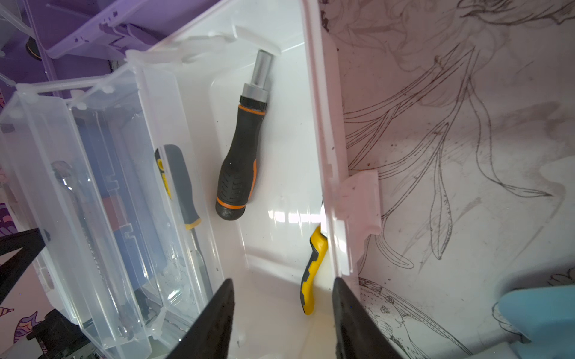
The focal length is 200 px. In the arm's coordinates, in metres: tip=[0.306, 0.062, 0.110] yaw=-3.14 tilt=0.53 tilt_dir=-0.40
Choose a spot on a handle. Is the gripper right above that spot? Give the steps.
Handle: pixel (318, 241)
Spot straight below the gripper: (338, 208)
Error right in the picture ≈ -0.011 m
Error up in the picture ≈ -0.024 m
Picture right, in the arm's axes = (cos(yaw), sin(yaw)) = (cos(-3.14), sin(-3.14)) = (-1.000, -0.002)
Picture up, in the arm's axes = (-sin(yaw), cos(yaw)) = (0.002, -1.000)
Move = error right × picture right + error up × picture up = -0.011 × (-1.000, -0.002) + (-0.024) × (0.002, -1.000) = (0.011, 0.024) m
Goal = tip + move = (0.306, 0.062) + (0.011, 0.024) = (0.317, 0.086) m
Length of the move = √(0.011² + 0.024²) = 0.026 m
Lined up (within 0.02 m)? 0.026 ≥ 0.02, so no
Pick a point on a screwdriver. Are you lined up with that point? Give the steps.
Screwdriver: pixel (238, 171)
Spot straight below the gripper: (338, 208)
Error right in the picture ≈ -0.085 m
Error up in the picture ≈ 0.030 m
Picture right, in the arm's axes = (cos(yaw), sin(yaw)) = (cos(-3.14), sin(-3.14)) = (-1.000, -0.002)
Picture up, in the arm's axes = (-sin(yaw), cos(yaw)) = (0.002, -1.000)
Move = error right × picture right + error up × picture up = -0.085 × (-1.000, -0.002) + 0.030 × (0.002, -1.000) = (0.085, -0.030) m
Goal = tip + move = (0.306, 0.062) + (0.085, -0.030) = (0.391, 0.032) m
Length of the move = √(0.085² + (-0.030)²) = 0.090 m
Lined up (within 0.02 m)? 0.090 ≥ 0.02, so no
